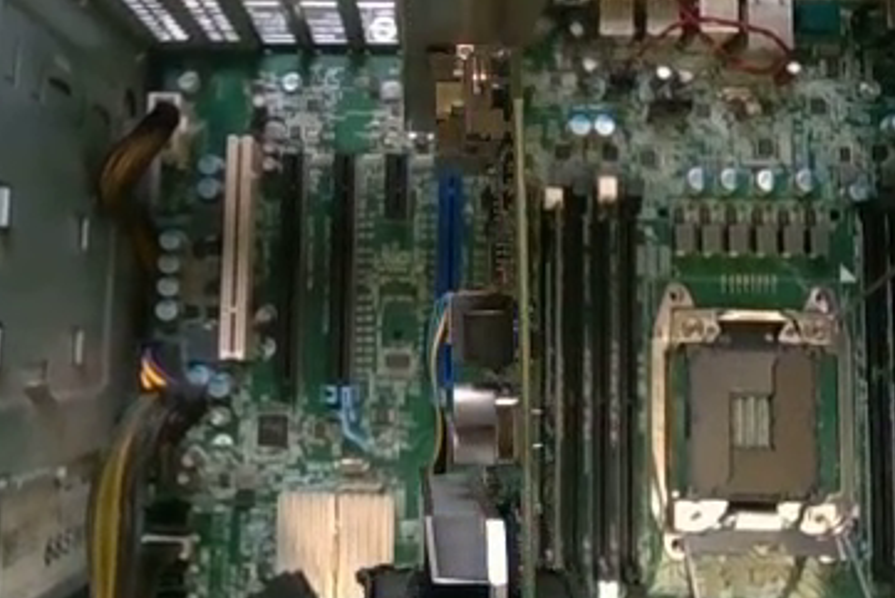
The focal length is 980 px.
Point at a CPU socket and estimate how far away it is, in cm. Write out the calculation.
Location: (749, 477)
Opposite edges: (751, 546), (755, 307)
Size in pixels = √((755 - 751)² + (546 - 307)²) = 239 px
Actual size ≈ 8.8 cm
Distance from the camera = focal length × actual size / size in pixels = 980 × 8.8 / 239 = 36.1 cm
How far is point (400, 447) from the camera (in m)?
0.374
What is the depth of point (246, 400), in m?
0.379
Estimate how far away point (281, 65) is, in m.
0.396
